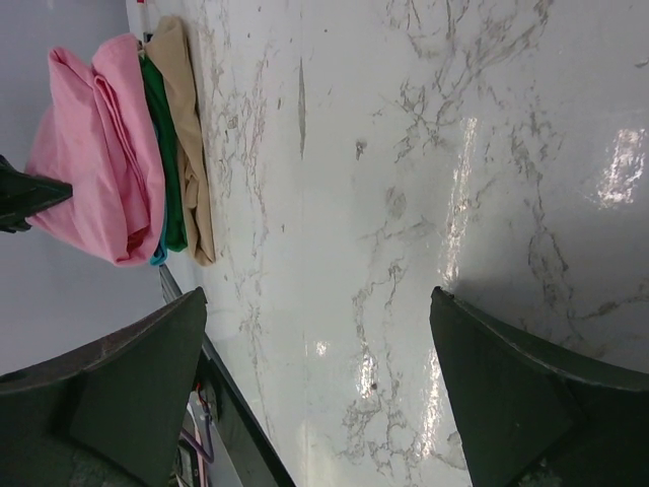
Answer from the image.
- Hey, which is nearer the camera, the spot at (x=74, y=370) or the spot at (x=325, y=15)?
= spot at (x=74, y=370)
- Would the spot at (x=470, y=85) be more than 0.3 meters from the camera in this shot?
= No.
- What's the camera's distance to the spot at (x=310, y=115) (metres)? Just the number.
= 0.210
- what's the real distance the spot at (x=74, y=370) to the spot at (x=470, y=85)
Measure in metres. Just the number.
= 0.131
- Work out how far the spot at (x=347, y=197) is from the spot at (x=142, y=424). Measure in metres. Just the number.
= 0.133
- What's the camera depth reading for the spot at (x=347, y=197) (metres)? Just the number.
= 0.196
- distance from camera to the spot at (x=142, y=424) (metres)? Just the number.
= 0.096
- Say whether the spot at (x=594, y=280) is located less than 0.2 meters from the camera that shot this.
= Yes.
